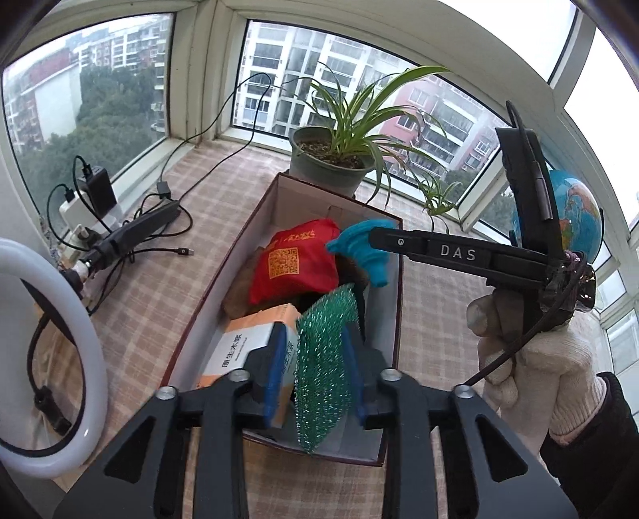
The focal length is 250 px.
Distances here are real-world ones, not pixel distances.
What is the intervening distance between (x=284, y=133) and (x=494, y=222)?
0.630 metres

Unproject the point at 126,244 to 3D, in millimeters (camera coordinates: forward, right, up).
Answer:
(225, -220, 24)

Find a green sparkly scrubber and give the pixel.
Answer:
[324, 367]

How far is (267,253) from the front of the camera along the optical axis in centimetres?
28.1

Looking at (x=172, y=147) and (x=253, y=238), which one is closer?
(x=253, y=238)

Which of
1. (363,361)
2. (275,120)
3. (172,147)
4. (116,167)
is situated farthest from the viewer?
(275,120)

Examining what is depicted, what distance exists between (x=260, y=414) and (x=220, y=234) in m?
0.329

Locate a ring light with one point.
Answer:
(52, 359)

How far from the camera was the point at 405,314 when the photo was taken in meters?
0.358

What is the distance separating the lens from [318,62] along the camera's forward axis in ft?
1.214

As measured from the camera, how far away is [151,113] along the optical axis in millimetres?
341

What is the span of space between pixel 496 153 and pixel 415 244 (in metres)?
0.533

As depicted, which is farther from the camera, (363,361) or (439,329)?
(439,329)

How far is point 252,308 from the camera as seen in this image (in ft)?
0.883

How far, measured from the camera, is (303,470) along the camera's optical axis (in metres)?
0.202

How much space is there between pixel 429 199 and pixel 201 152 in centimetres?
49.7

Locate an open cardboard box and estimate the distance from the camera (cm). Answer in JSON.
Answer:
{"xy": [200, 315], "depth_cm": 19.3}

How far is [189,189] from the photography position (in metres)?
0.388

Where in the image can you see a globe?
(575, 216)

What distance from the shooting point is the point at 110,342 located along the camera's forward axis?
0.705ft

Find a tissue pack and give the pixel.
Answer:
(256, 343)

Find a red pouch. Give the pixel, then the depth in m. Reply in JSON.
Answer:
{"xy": [298, 264], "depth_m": 0.263}

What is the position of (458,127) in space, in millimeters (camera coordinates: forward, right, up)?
(410, 316, 304)
